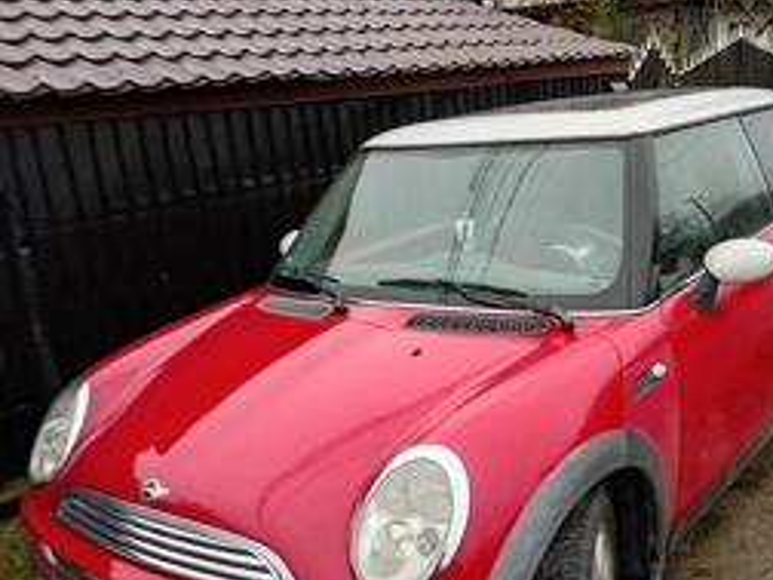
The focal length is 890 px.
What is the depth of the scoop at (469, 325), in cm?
229.8
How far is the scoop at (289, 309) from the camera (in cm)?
269.8
